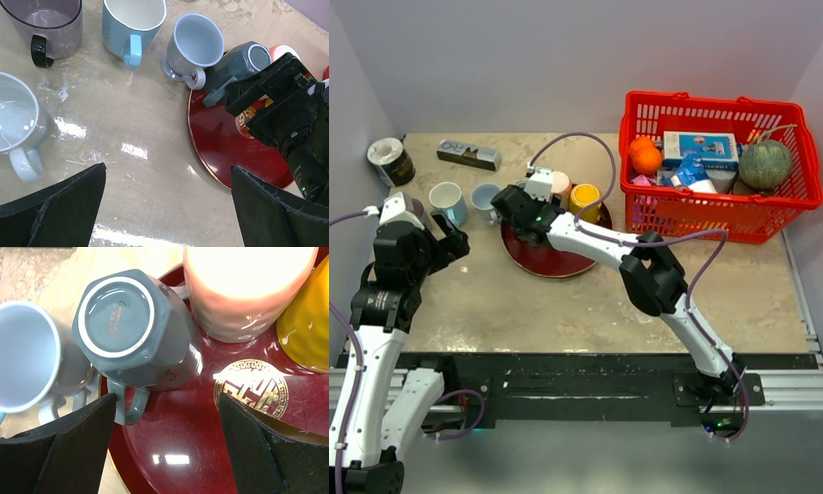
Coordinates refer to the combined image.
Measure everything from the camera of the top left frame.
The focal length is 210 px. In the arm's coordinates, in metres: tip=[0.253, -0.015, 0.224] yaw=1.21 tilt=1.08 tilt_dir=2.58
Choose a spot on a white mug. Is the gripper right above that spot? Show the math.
White mug: at (16, 123)
Where the gripper would land: (125, 172)
Offset right in the image ≈ -0.154 m
Offset up in the image ≈ 0.065 m
Image right, in the arm's axes = (cos(yaw), sin(yaw)) = (cos(1.21), sin(1.21)) = (0.353, 0.936)
Image up, in the arm's axes = (-sin(yaw), cos(yaw)) = (-0.936, 0.353)
Move = offset right × image right + offset up × image up = -0.154 × (0.353, 0.936) + 0.065 × (-0.936, 0.353) = (-0.115, -0.121) m
Target = tip + move = (0.253, -0.015) + (-0.115, -0.121) = (0.138, -0.136) m
Distance to move = √((-0.115)² + (-0.121)²) = 0.167 m
Lined up (within 0.02 m)? 0.167 ≥ 0.02, so no
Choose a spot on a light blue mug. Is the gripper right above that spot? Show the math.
Light blue mug: at (131, 25)
Where the gripper would land: (125, 172)
Offset right in the image ≈ -0.016 m, ignoring height (the point only appears right of the landing spot because of the viewpoint)
Offset up in the image ≈ 0.189 m
Image right, in the arm's axes = (cos(yaw), sin(yaw)) = (cos(1.21), sin(1.21)) = (0.353, 0.936)
Image up, in the arm's axes = (-sin(yaw), cos(yaw)) = (-0.936, 0.353)
Move = offset right × image right + offset up × image up = -0.016 × (0.353, 0.936) + 0.189 × (-0.936, 0.353) = (-0.183, 0.052) m
Target = tip + move = (0.253, -0.015) + (-0.183, 0.052) = (0.070, 0.037) m
Distance to move = √((-0.183)² + 0.052²) = 0.190 m
Lined up (within 0.02 m)? 0.190 ≥ 0.02, so no
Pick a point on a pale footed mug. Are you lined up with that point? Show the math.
Pale footed mug: at (194, 44)
Where the gripper would land: (125, 172)
Offset right in the image ≈ 0.094 m
Offset up in the image ≈ 0.212 m
Image right, in the arm's axes = (cos(yaw), sin(yaw)) = (cos(1.21), sin(1.21)) = (0.353, 0.936)
Image up, in the arm's axes = (-sin(yaw), cos(yaw)) = (-0.936, 0.353)
Move = offset right × image right + offset up × image up = 0.094 × (0.353, 0.936) + 0.212 × (-0.936, 0.353) = (-0.165, 0.163) m
Target = tip + move = (0.253, -0.015) + (-0.165, 0.163) = (0.088, 0.148) m
Distance to move = √((-0.165)² + 0.163²) = 0.232 m
Lined up (within 0.02 m)? 0.232 ≥ 0.02, so no
